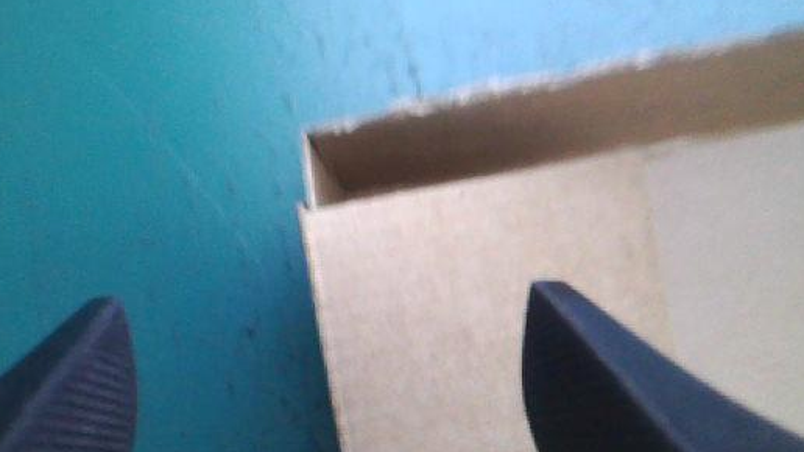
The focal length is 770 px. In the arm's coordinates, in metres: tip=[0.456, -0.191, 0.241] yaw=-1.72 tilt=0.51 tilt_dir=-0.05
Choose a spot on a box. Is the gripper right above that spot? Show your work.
Box: at (658, 151)
Going straight down, the gripper lands at: (337, 321)
Offset right in the image ≈ 0.111 m
Offset up in the image ≈ 0.048 m
Image right, in the arm's axes = (cos(yaw), sin(yaw)) = (cos(-1.72), sin(-1.72)) = (-0.149, -0.989)
Image up, in the arm's axes = (-sin(yaw), cos(yaw)) = (0.989, -0.149)
Move = offset right * image right + offset up * image up = 0.111 * (-0.149, -0.989) + 0.048 * (0.989, -0.149) = (0.031, -0.117) m
Target = tip + move = (0.456, -0.191) + (0.031, -0.117) = (0.487, -0.308) m
Length of the move = sqrt(0.031^2 + (-0.117)^2) = 0.121 m
Lined up (within 0.02 m)? 0.121 >= 0.02, so no
